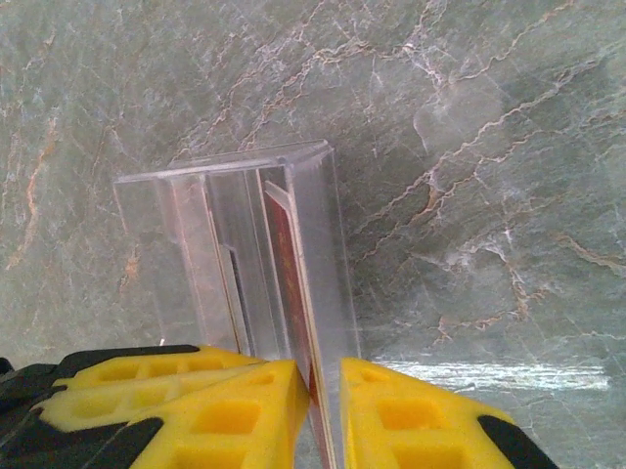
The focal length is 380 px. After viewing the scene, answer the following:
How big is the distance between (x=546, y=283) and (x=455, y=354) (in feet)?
0.15

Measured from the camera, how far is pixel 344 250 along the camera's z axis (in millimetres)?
162

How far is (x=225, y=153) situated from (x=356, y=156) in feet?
0.22

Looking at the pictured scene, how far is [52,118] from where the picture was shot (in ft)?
0.79

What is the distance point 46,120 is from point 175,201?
12.1 cm

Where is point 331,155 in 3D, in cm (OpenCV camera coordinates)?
(0.6, -3.0, 15.3)

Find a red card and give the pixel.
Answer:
(289, 274)

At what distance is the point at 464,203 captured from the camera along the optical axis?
13.3 cm

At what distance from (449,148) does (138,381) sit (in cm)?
11.9

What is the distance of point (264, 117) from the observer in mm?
164

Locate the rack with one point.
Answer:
(225, 234)

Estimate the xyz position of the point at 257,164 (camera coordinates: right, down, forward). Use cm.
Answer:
(-2.6, -2.9, 16.6)

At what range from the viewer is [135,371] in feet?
0.36

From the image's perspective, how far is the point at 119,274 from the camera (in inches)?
9.89

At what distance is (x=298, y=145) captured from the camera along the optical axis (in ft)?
0.52

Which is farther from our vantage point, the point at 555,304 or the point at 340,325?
the point at 340,325

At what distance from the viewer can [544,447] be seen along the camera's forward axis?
0.14 metres

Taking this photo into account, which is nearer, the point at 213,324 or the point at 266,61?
the point at 266,61

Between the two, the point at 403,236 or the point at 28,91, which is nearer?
the point at 403,236
